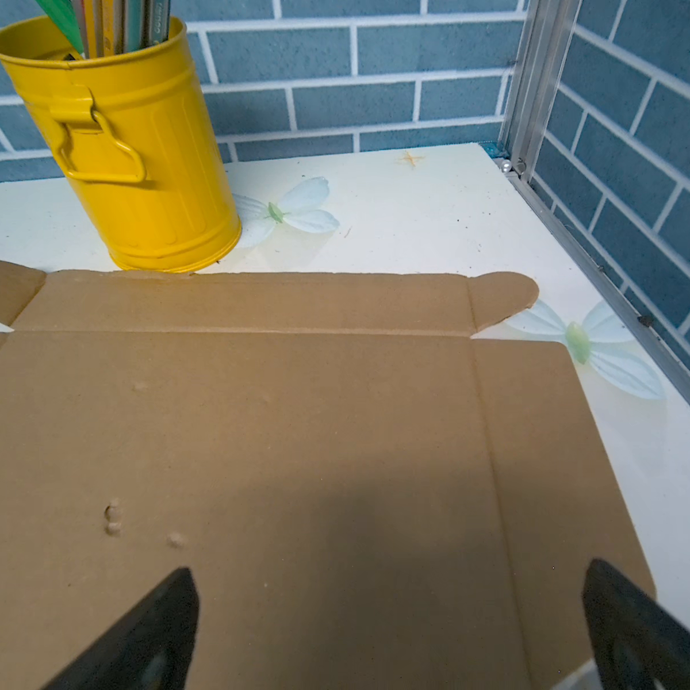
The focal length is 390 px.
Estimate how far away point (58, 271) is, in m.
0.27
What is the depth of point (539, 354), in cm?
23.4
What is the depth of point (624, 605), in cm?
7.7
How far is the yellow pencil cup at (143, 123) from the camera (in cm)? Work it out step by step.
Real span ≈ 8.6 cm
Opposite edges: (63, 171), (200, 90)
Span in pixels = sqrt((200 - 63)^2 + (171 - 90)^2) = 159 px
Depth = focal length * real span / span in pixels = 390 * 8.6 / 159 = 21.1 cm
